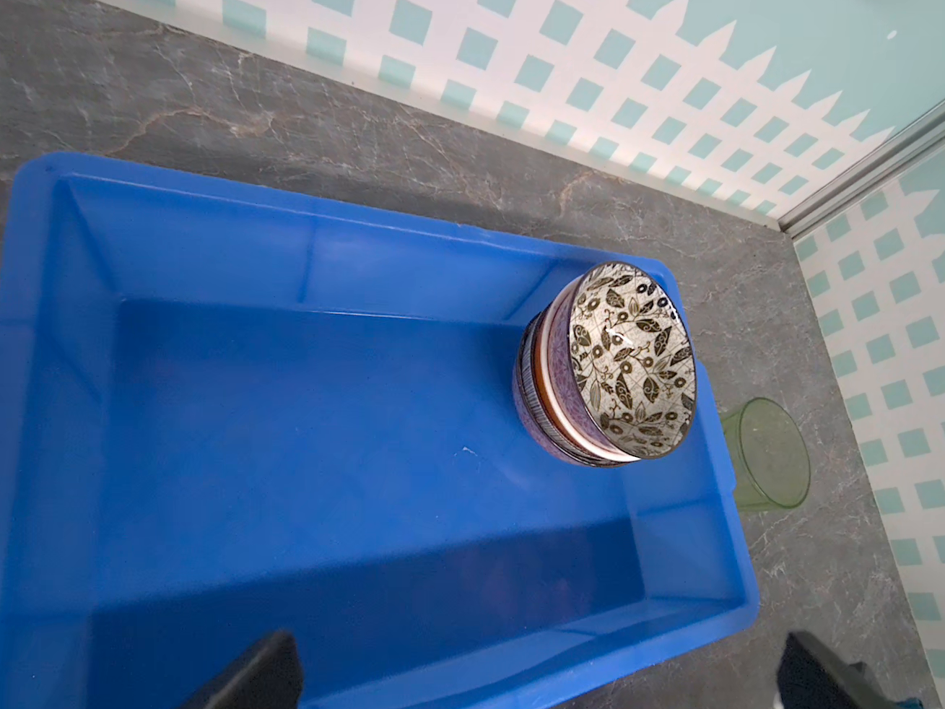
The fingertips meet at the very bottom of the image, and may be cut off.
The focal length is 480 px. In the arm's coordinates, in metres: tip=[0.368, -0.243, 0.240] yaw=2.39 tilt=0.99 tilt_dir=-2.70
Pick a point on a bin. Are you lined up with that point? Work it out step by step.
Bin: at (58, 417)
Where the gripper would land, going straight down: (334, 637)
Offset right in the picture: about -0.127 m
Offset up in the picture: about 0.077 m
Picture right, in the arm's axes = (cos(yaw), sin(yaw)) = (cos(2.39), sin(2.39)) = (-0.731, 0.683)
Picture up, in the arm's axes = (-sin(yaw), cos(yaw)) = (-0.683, -0.731)
Move = offset right * picture right + offset up * picture up = -0.127 * (-0.731, 0.683) + 0.077 * (-0.683, -0.731) = (0.040, -0.143) m
Goal = tip + move = (0.368, -0.243) + (0.040, -0.143) = (0.408, -0.386) m
Distance to move = sqrt(0.040^2 + (-0.143)^2) = 0.148 m
Lined up (within 0.02 m)? 0.148 >= 0.02, so no
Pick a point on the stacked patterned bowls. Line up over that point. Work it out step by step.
Stacked patterned bowls: at (628, 365)
Where the gripper would land, going straight down: (334, 637)
Offset right in the picture: about 0.165 m
Offset up in the picture: about 0.166 m
Picture right, in the arm's axes = (cos(yaw), sin(yaw)) = (cos(2.39), sin(2.39)) = (-0.731, 0.683)
Picture up, in the arm's axes = (-sin(yaw), cos(yaw)) = (-0.683, -0.731)
Move = offset right * picture right + offset up * picture up = 0.165 * (-0.731, 0.683) + 0.166 * (-0.683, -0.731) = (-0.234, -0.009) m
Goal = tip + move = (0.368, -0.243) + (-0.234, -0.009) = (0.134, -0.252) m
Distance to move = sqrt((-0.234)^2 + (-0.009)^2) = 0.234 m
Lined up to begin with (within 0.02 m)? 0.234 >= 0.02, so no
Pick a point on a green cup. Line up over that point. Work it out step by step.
Green cup: at (770, 455)
Where the gripper would land, going straight down: (334, 637)
Offset right in the picture: about 0.287 m
Offset up in the picture: about 0.115 m
Picture right, in the arm's axes = (cos(yaw), sin(yaw)) = (cos(2.39), sin(2.39)) = (-0.731, 0.683)
Picture up, in the arm's axes = (-sin(yaw), cos(yaw)) = (-0.683, -0.731)
Move = offset right * picture right + offset up * picture up = 0.287 * (-0.731, 0.683) + 0.115 * (-0.683, -0.731) = (-0.288, 0.112) m
Goal = tip + move = (0.368, -0.243) + (-0.288, 0.112) = (0.080, -0.131) m
Distance to move = sqrt((-0.288)^2 + 0.112^2) = 0.309 m
Lined up to begin with (within 0.02 m)? 0.309 >= 0.02, so no
